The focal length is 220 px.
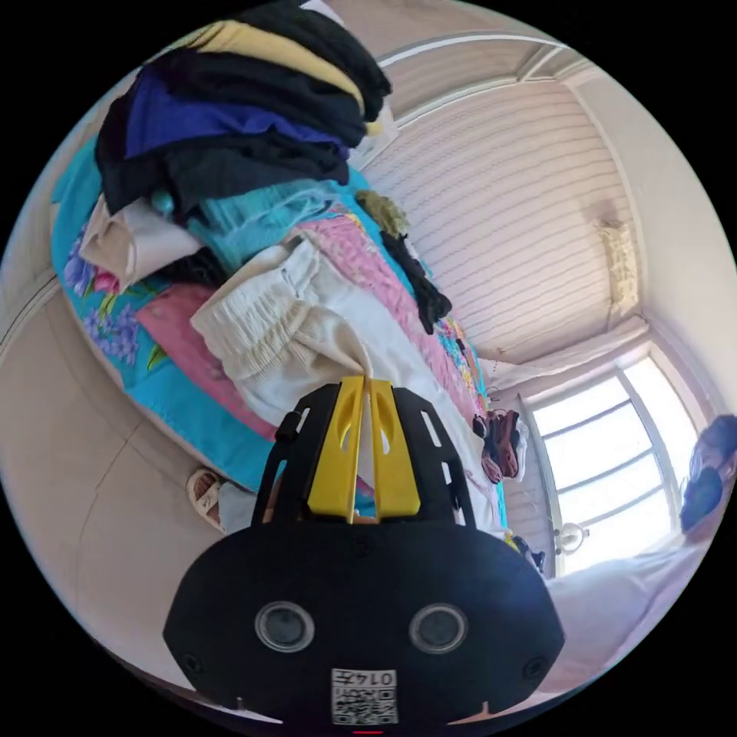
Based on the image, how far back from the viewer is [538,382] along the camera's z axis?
2.255m

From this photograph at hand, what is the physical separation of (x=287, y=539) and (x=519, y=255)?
8.136ft

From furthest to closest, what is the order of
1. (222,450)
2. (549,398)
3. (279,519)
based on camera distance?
(549,398), (222,450), (279,519)

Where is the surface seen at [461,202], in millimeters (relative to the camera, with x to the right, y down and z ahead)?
(831, -1606, 1517)

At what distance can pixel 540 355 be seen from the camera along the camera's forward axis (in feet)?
7.363

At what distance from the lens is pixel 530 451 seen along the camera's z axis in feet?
6.728

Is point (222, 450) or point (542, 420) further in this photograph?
point (542, 420)

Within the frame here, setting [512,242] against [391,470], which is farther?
[512,242]

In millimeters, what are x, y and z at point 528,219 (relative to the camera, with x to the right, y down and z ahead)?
(1475, -1466, 1388)

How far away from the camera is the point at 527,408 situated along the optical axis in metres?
2.284

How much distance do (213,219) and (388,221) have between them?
1.524m

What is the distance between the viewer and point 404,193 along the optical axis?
1.612 m

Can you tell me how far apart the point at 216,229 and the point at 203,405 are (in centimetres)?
23.2

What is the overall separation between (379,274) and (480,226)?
1.573 meters

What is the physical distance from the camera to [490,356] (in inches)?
97.30

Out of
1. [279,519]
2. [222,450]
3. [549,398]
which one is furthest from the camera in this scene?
[549,398]

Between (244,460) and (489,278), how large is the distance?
2396 millimetres

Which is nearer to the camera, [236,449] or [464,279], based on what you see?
[236,449]

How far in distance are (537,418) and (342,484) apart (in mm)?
3024

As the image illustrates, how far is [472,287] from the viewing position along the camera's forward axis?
200.2 centimetres

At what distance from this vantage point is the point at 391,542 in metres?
0.046

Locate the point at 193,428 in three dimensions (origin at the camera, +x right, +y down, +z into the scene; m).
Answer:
(-0.258, 0.076, 0.242)

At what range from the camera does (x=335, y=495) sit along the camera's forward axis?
6.3 cm
